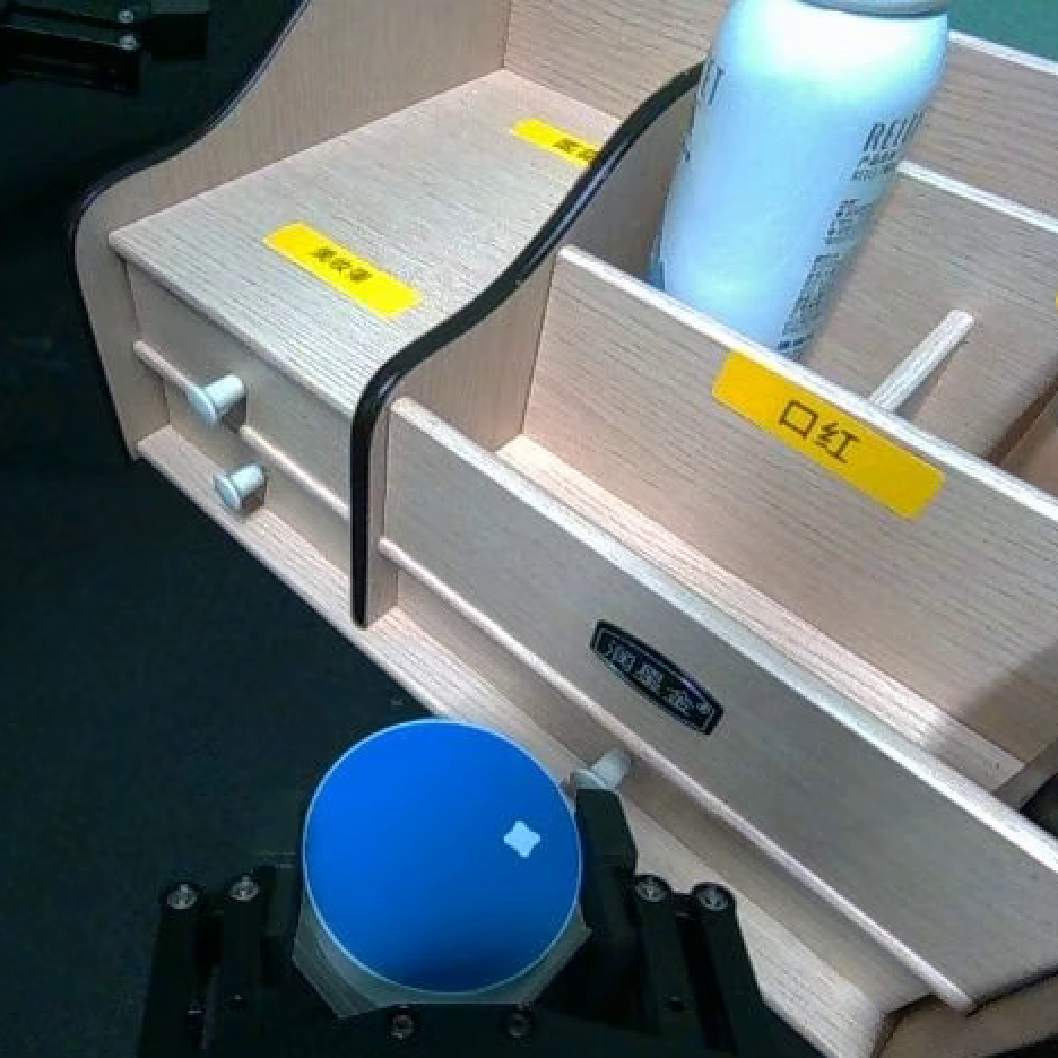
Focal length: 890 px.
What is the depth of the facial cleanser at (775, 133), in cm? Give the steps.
True size ~ 4.3 cm
Endpoints: (697, 94), (887, 189)
Size in pixels = sqrt((887 - 697)**2 + (189 - 94)**2) = 212 px
Depth = focal length * true size / size in pixels = 890 * 4.3 / 212 = 18.1 cm
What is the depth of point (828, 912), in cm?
18.7
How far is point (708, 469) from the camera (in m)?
0.213
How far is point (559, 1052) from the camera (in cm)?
10.0
